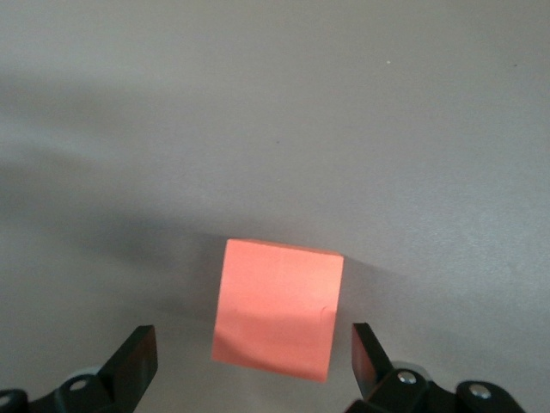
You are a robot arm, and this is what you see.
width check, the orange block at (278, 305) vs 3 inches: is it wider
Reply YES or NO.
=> NO
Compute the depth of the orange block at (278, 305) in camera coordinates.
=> Approximately 6.4 inches.
